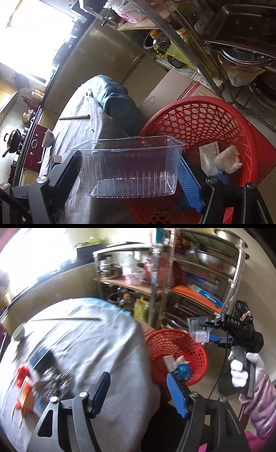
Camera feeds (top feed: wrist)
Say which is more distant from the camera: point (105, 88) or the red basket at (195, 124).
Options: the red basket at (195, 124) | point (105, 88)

point (105, 88)

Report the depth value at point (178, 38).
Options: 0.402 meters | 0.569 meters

0.402 meters

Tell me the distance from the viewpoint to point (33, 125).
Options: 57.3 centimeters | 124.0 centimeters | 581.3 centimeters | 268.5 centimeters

124.0 centimeters

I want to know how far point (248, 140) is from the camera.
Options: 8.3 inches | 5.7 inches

5.7 inches

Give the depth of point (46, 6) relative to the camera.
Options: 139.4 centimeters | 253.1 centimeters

139.4 centimeters

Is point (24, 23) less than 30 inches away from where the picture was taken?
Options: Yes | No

No

